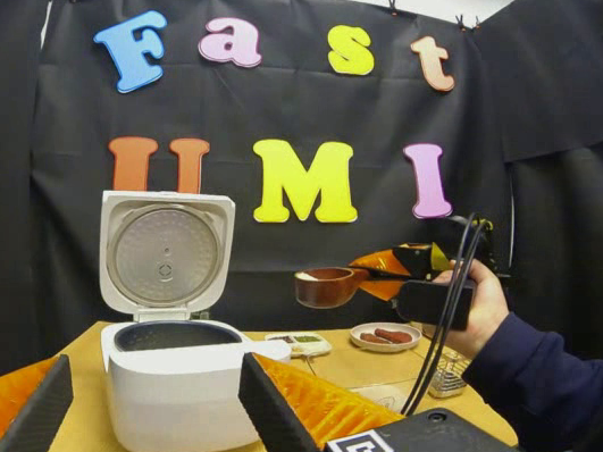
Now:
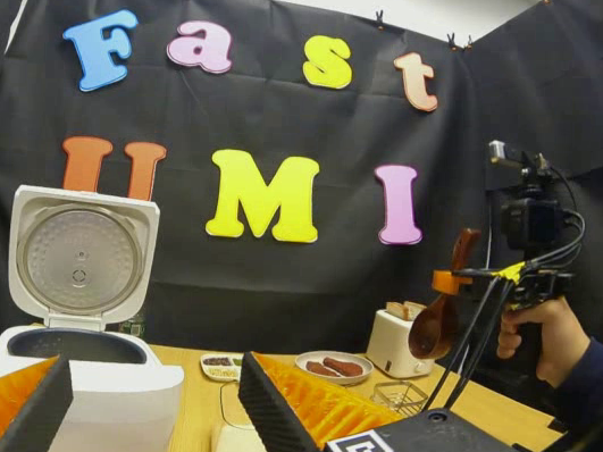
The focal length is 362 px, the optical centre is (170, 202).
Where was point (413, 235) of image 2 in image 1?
[444, 209]
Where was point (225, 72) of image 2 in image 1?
[256, 65]
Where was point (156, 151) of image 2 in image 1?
[199, 146]
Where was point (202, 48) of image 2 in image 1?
[232, 43]
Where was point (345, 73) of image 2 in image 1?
[368, 59]
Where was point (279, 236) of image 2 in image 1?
[323, 218]
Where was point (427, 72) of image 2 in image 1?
[442, 54]
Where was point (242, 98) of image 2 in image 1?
[274, 89]
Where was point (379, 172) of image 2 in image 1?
[408, 151]
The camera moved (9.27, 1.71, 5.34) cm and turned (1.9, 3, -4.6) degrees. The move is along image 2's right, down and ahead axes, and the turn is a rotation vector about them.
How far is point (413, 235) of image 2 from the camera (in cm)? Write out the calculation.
Same point in image 1: (444, 209)
Lens distortion: too large to triangulate
Depth by eye ≈ 99.4 cm
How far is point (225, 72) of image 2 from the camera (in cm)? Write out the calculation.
Same point in image 1: (256, 65)
Lens distortion: too large to triangulate
Depth by eye ≈ 112.2 cm
